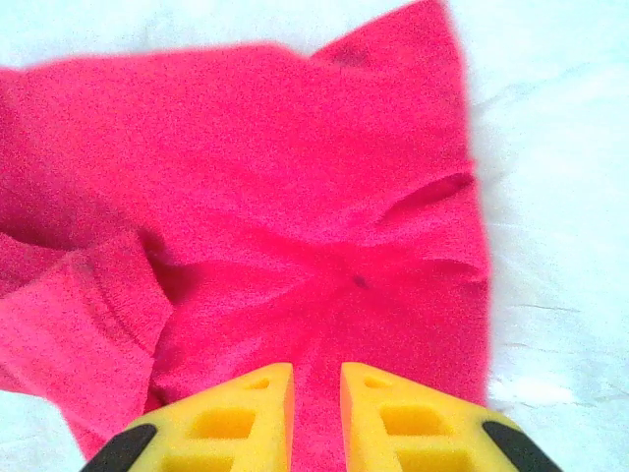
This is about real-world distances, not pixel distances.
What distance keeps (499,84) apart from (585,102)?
0.093 ft

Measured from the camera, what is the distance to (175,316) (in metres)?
0.173

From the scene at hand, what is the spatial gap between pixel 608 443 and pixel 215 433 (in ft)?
0.526

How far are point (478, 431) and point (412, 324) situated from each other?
93mm

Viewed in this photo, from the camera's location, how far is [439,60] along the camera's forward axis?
133 millimetres

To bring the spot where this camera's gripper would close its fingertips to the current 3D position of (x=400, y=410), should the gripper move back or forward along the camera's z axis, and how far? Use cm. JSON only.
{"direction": "back", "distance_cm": 2.2}

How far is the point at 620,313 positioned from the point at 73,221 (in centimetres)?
24.3

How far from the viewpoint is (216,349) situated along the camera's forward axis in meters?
0.173

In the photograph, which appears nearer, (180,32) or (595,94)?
(595,94)

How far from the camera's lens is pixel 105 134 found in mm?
169

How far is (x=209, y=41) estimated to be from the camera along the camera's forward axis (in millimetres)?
180

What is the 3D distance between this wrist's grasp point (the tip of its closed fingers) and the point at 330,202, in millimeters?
69

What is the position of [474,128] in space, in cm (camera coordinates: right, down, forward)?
(6.2, -4.1, 14.5)

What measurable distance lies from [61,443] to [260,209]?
28.0 centimetres

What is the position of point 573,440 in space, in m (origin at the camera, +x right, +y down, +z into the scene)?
(0.106, 0.081, 0.154)

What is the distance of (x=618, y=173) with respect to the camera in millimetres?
131

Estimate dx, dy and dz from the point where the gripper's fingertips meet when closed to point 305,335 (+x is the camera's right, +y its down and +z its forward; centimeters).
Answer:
(-0.4, 0.7, 7.1)

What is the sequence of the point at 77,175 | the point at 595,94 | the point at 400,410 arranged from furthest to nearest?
the point at 77,175
the point at 595,94
the point at 400,410

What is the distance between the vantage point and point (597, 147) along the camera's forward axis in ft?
0.433

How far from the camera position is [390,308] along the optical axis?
156mm

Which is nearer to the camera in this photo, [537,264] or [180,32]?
[537,264]

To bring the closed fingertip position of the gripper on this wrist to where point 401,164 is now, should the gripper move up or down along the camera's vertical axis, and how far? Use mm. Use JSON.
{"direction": "up", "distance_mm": 60}

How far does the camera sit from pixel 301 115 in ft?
0.464

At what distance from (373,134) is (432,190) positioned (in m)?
0.029

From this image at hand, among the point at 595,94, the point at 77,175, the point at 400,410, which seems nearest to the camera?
the point at 400,410

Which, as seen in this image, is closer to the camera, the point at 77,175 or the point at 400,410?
the point at 400,410

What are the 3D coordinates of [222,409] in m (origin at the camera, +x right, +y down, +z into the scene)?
(-0.016, 0.032, 0.071)
